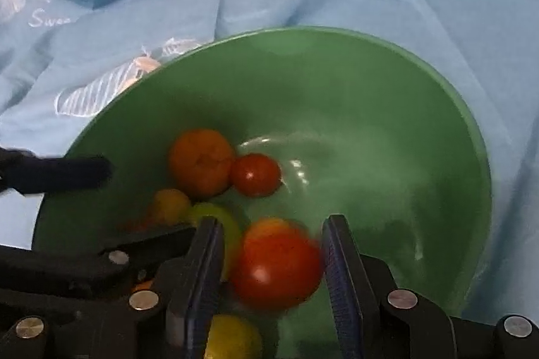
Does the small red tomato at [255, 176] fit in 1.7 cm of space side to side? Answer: no
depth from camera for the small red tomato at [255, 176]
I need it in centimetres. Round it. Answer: 22 cm
